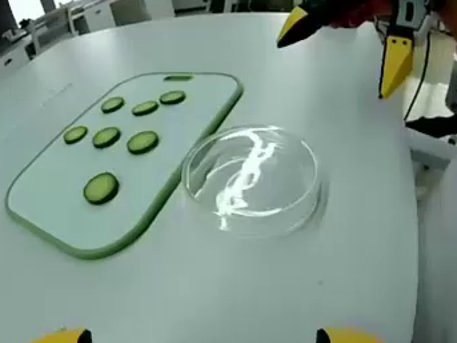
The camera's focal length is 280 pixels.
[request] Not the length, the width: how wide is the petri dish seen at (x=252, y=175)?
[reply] 4.3 inches
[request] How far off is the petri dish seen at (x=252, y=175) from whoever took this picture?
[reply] 9.0 inches
